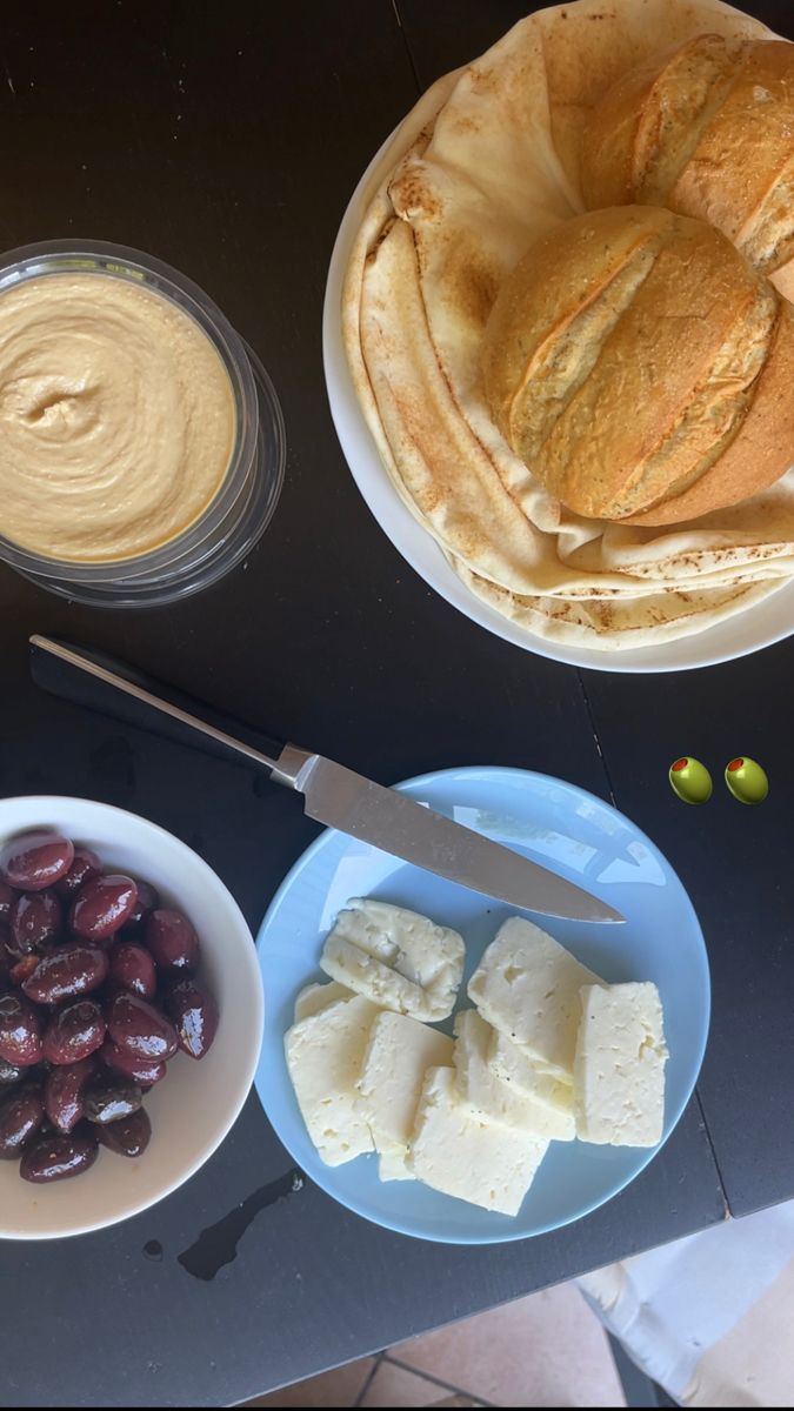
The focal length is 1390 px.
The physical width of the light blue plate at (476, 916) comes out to 0.19 meters.
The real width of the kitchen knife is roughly 0.02 meters.
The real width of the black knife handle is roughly 0.02 meters.
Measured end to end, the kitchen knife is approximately 0.25 meters.
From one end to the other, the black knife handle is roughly 0.10 meters.
